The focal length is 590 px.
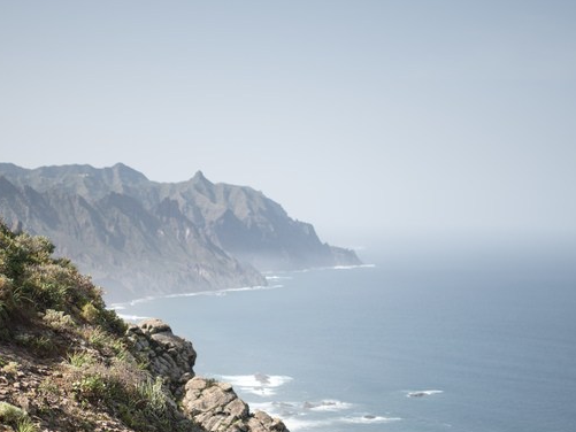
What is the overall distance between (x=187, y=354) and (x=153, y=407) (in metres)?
9.62

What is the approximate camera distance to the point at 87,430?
13904 mm

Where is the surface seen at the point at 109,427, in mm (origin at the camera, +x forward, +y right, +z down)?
(14520, -4567, 5431)

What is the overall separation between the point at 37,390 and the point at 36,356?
2.10 meters

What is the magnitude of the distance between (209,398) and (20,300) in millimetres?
8897

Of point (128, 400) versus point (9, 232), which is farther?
point (9, 232)

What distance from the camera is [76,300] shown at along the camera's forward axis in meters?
21.4

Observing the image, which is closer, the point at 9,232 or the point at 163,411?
the point at 163,411

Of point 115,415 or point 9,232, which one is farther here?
point 9,232

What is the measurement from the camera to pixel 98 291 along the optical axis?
23.5 meters

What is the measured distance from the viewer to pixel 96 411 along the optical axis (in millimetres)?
14954

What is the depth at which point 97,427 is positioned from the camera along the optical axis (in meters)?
14.2

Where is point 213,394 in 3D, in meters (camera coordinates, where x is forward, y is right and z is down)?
(23.97, -3.15, 7.48)

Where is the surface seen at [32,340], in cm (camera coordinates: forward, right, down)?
(1673, -745, 366)

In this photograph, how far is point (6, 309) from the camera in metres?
17.2

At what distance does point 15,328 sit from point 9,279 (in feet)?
6.10

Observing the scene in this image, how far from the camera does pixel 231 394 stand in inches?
947

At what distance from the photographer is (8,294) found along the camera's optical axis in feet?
58.5

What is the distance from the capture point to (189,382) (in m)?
24.9

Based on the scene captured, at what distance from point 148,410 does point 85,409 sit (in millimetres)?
2198

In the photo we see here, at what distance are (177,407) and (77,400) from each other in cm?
426
